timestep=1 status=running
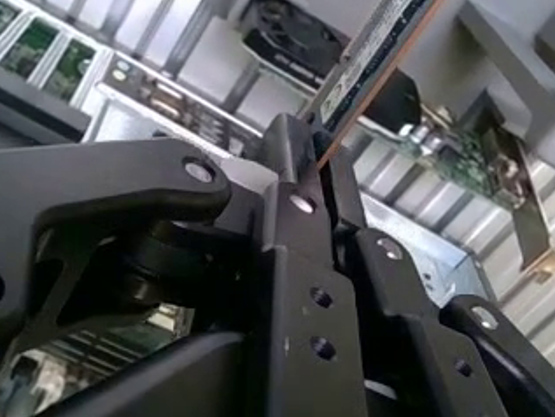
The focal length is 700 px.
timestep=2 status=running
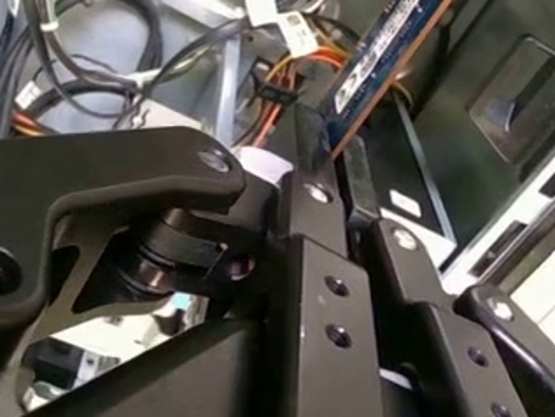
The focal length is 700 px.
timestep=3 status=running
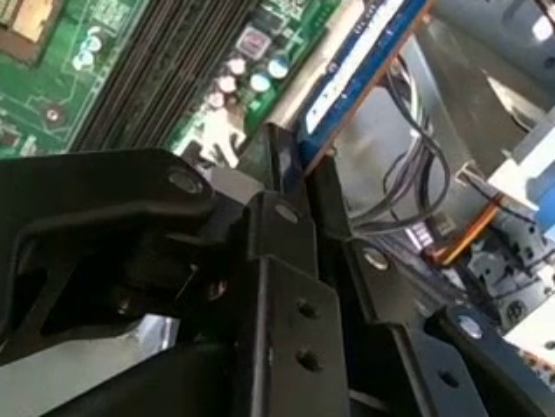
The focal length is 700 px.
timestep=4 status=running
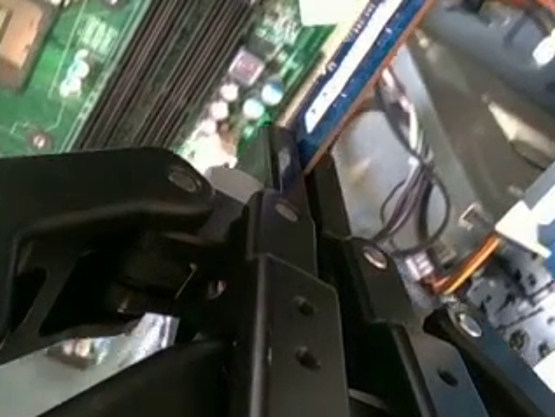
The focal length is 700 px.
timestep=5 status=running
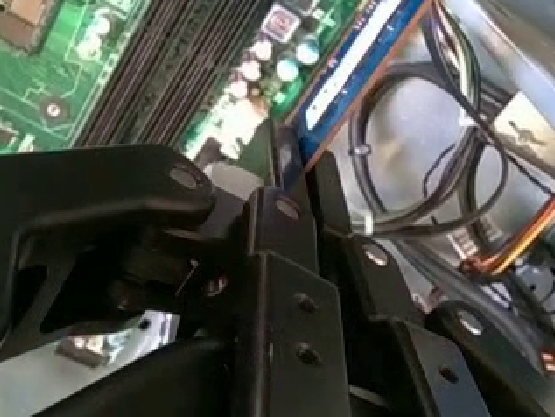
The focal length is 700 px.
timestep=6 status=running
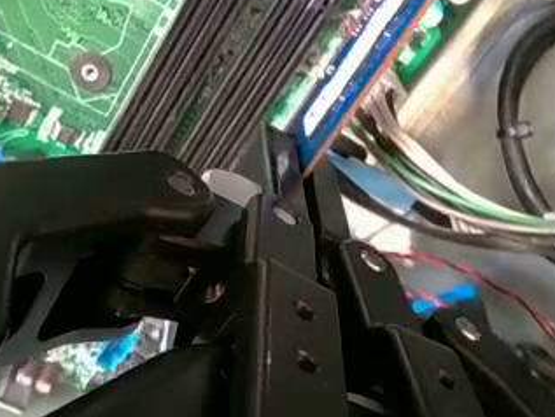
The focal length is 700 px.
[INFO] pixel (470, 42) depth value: 204 millimetres
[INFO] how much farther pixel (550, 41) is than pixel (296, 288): 107 millimetres
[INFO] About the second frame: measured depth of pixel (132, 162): 101 millimetres
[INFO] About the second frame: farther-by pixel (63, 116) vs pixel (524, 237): 126 millimetres
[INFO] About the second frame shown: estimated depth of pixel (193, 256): 109 millimetres
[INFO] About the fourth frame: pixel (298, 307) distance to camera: 93 millimetres
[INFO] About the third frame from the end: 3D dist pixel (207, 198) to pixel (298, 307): 29 millimetres
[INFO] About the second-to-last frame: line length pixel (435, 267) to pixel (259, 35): 109 millimetres
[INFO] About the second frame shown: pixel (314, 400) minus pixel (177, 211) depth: -31 millimetres
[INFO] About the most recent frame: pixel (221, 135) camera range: 203 millimetres
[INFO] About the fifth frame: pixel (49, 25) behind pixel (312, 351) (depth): 173 millimetres
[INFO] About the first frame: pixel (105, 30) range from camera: 364 millimetres
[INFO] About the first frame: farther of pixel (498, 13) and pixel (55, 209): pixel (498, 13)
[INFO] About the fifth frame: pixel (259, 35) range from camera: 256 millimetres
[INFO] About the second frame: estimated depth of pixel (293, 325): 85 millimetres
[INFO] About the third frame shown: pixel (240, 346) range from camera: 84 millimetres
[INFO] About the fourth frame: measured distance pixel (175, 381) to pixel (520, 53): 249 millimetres
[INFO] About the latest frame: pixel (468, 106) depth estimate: 217 millimetres
